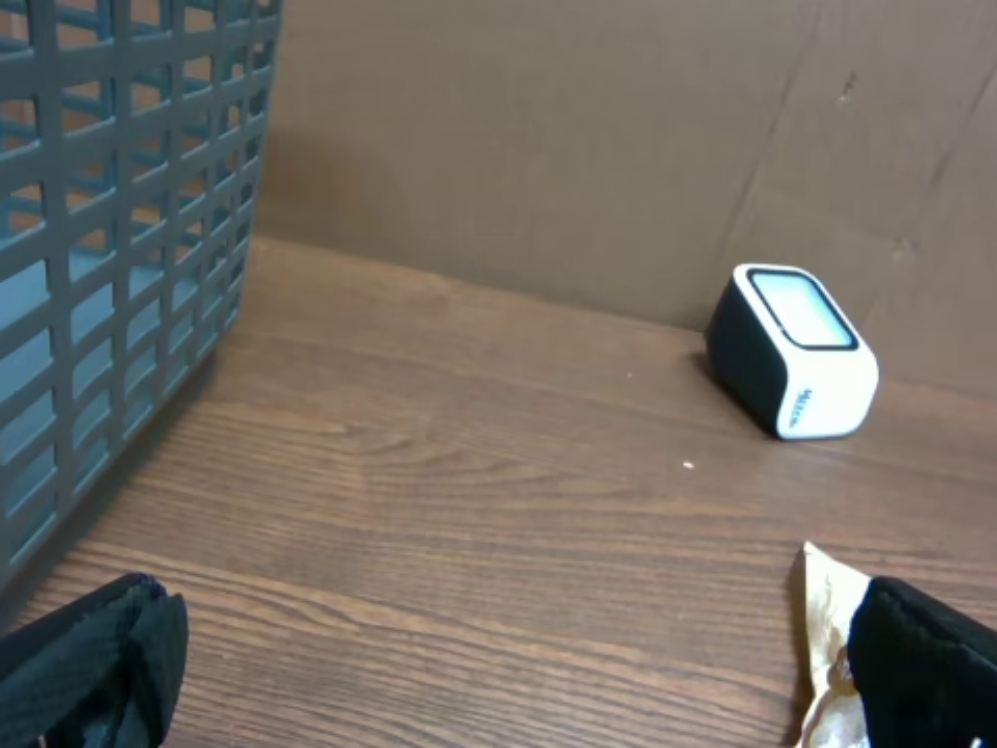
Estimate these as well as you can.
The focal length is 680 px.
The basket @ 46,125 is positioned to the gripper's left.
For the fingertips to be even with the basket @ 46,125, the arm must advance 11.8 cm.
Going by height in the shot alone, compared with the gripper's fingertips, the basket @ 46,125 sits higher.
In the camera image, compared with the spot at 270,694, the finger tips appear higher.
